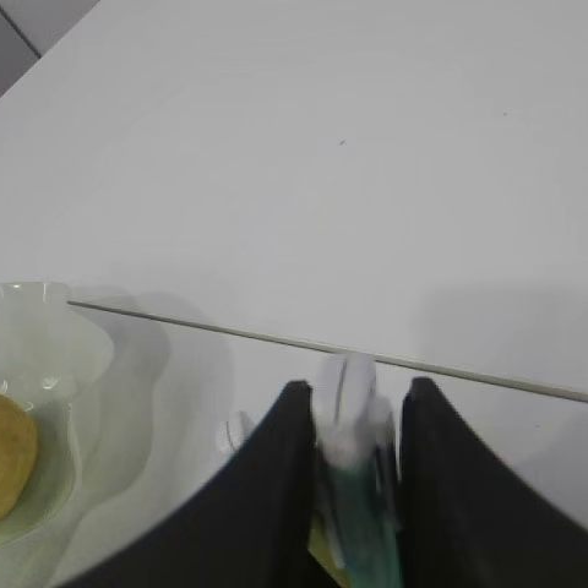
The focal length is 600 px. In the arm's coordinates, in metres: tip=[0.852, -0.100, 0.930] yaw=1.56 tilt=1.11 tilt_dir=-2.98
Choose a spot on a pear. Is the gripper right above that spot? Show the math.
Pear: pixel (1, 434)
Spot straight below the gripper: (352, 396)
Error right in the image ~ -0.231 m
Error up in the image ~ 0.075 m (as if seen from straight overhead; perspective puts the point's pixel below the landing spot)
Image right, in the arm's axes = (cos(yaw), sin(yaw)) = (cos(1.56), sin(1.56)) = (0.011, 1.000)
Image up, in the arm's axes = (-sin(yaw), cos(yaw)) = (-1.000, 0.011)
Move = error right * image right + error up * image up = -0.231 * (0.011, 1.000) + 0.075 * (-1.000, 0.011) = (-0.078, -0.230) m
Target = tip + move = (0.852, -0.100) + (-0.078, -0.230) = (0.774, -0.330) m
Length of the move = sqrt((-0.078)**2 + (-0.230)**2) = 0.243 m
Lined up (within 0.02 m)? 0.243 >= 0.02, so no
